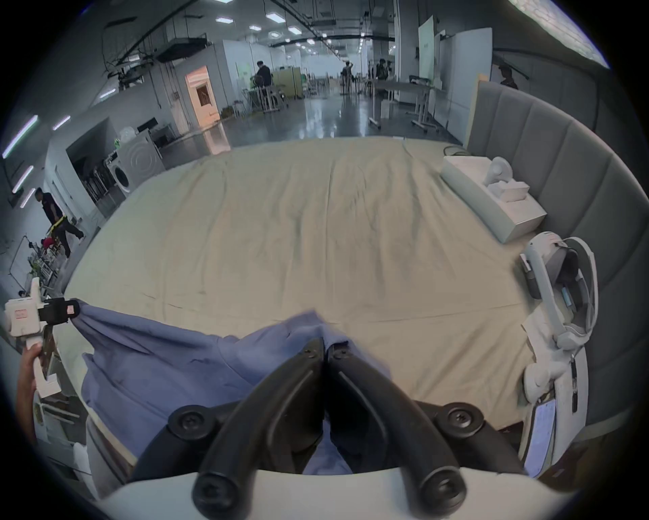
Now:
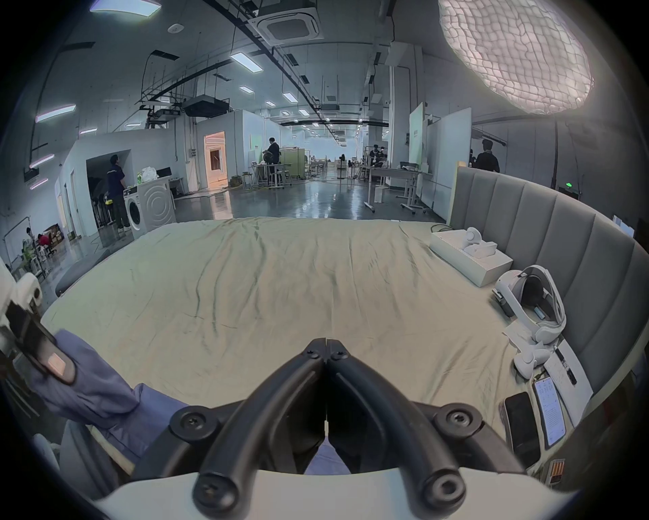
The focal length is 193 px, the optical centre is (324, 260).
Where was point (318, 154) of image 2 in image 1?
[318, 71]
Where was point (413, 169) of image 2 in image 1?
[424, 83]
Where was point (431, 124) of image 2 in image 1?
[444, 39]
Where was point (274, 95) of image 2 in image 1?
[258, 19]
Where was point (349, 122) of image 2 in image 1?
[349, 37]
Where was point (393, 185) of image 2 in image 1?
[403, 100]
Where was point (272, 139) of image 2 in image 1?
[260, 63]
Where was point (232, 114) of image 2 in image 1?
[212, 47]
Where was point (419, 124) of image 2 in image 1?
[430, 38]
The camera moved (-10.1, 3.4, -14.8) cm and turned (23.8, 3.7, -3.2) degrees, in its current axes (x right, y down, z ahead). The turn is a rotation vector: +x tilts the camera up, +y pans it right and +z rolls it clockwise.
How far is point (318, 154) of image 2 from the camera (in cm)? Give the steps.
Match in image 1: (318, 71)
Lens distortion: too large to triangulate
Depth by eye: about 617.3 cm
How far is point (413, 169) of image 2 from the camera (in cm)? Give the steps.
Match in image 1: (424, 83)
Lens distortion: too large to triangulate
Depth by eye: about 299.5 cm
